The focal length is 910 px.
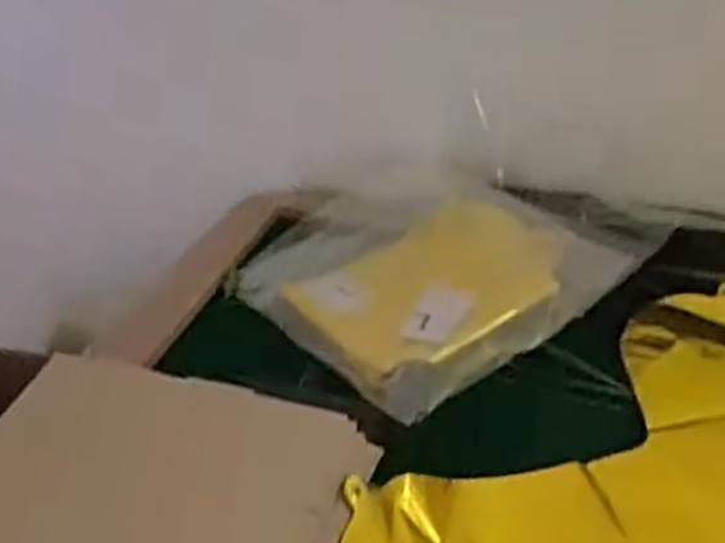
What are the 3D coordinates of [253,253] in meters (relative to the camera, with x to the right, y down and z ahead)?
(-0.096, -0.016, 0.794)

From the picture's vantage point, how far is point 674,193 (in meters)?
0.821

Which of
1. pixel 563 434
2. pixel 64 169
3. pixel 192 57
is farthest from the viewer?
pixel 192 57

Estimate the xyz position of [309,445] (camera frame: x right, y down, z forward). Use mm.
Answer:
(-41, 134, 695)

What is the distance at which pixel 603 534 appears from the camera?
21.56 inches

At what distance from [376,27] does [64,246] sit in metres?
0.353

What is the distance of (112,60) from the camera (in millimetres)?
727

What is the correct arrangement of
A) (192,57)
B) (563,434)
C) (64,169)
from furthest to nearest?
(192,57) > (64,169) > (563,434)

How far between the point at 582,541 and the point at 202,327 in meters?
0.332

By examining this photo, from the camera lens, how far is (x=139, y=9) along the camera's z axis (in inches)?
29.02

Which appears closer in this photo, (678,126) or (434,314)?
(434,314)

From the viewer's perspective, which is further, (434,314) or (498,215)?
(498,215)

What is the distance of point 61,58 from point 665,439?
525 millimetres

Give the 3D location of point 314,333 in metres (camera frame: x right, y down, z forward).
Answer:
(-0.037, 0.047, 0.687)

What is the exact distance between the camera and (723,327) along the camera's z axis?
0.726 metres

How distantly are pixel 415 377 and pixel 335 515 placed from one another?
0.568 ft

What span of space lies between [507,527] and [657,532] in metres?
0.096

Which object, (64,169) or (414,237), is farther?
(414,237)

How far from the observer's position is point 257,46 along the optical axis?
808mm

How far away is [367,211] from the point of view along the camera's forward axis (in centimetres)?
82.6

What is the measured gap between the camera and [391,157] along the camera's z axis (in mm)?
862

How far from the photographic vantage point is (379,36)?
85.1cm

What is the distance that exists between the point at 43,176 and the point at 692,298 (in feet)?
1.714
